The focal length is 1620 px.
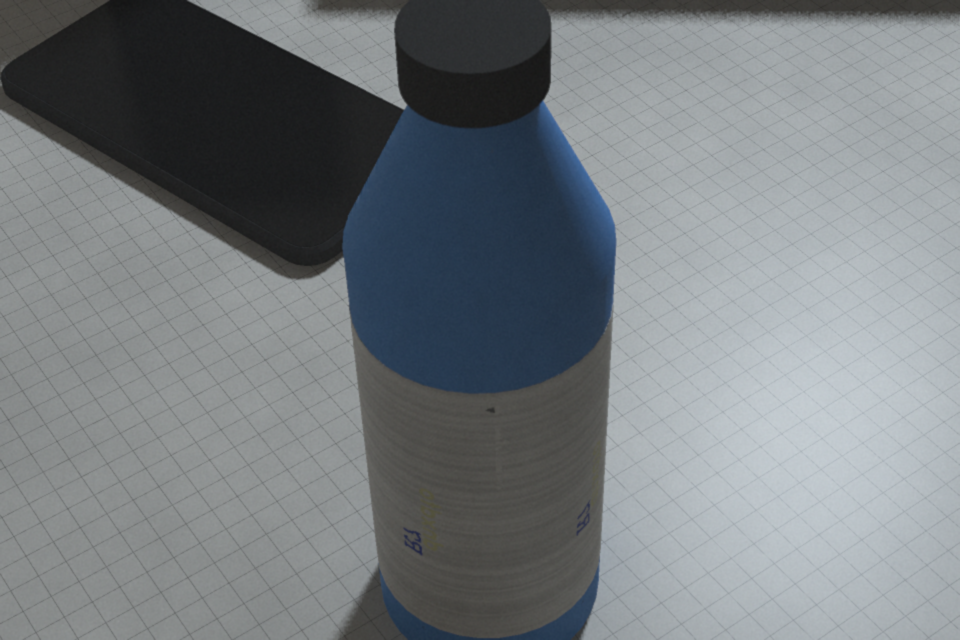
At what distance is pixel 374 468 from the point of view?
0.384 meters

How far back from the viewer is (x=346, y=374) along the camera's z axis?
1.610 ft

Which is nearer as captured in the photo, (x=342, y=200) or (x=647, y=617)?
(x=647, y=617)

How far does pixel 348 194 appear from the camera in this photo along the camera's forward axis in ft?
1.756

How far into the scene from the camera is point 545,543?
38.5cm

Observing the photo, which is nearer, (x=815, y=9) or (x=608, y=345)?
(x=608, y=345)

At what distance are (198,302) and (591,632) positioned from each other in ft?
0.562

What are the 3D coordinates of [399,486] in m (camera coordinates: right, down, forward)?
(-0.019, 0.038, 0.376)

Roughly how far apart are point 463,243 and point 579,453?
7.2 cm

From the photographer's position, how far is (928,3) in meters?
0.616

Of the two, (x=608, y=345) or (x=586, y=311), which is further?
(x=608, y=345)

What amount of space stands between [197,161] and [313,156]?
0.039 metres

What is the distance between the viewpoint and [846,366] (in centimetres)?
48.8

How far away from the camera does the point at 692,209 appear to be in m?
0.539

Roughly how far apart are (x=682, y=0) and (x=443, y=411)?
32.0 cm

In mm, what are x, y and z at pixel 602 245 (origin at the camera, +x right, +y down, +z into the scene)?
(26, -16, 339)

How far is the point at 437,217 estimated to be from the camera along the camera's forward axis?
1.052 feet
